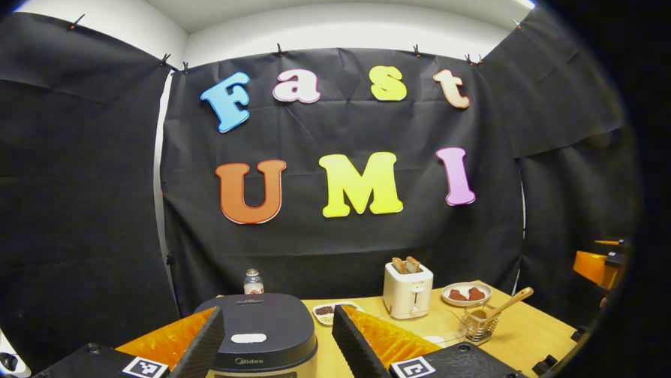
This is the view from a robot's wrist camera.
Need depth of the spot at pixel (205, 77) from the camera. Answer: about 965 mm
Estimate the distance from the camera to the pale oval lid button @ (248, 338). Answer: about 251 mm
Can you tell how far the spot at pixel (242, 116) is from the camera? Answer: about 957 mm
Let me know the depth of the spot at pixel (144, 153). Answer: about 762 mm
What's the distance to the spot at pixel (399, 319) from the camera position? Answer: about 567 mm
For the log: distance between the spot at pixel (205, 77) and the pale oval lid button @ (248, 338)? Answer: about 1254 mm
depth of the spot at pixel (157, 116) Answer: about 833 mm
